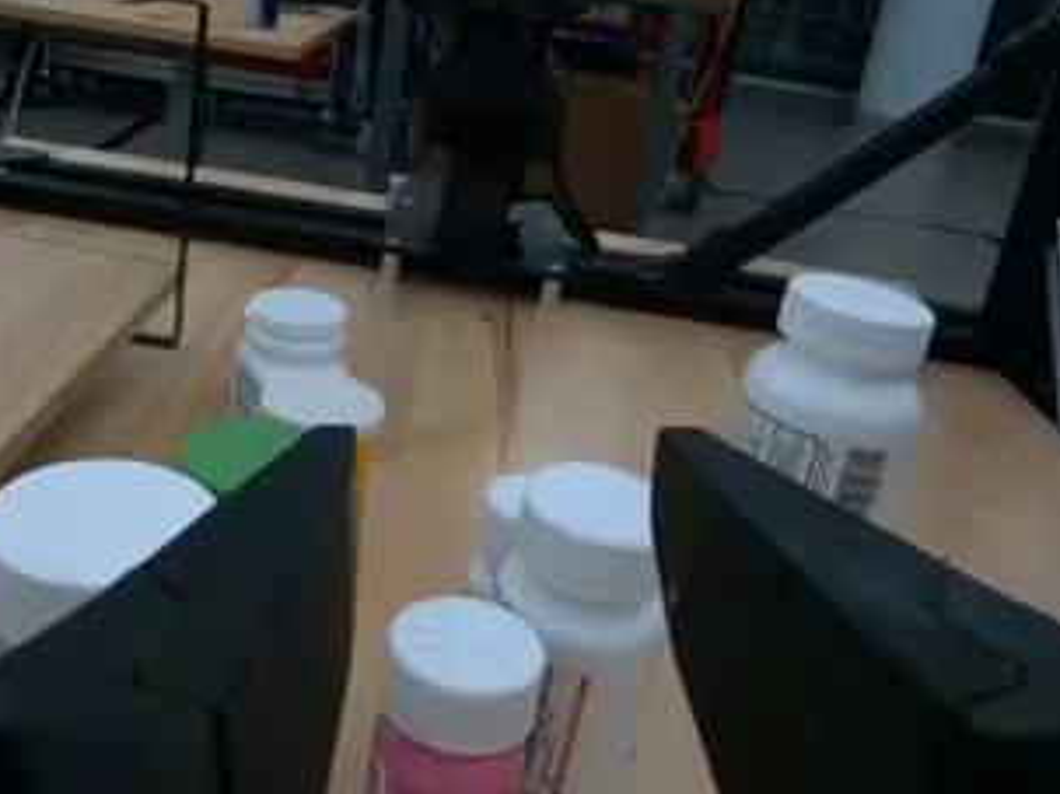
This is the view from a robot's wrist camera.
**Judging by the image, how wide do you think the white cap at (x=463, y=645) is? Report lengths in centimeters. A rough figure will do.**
4 cm.

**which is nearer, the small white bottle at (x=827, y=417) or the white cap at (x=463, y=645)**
The white cap.

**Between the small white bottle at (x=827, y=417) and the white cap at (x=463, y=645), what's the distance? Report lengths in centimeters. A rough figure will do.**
18 cm.

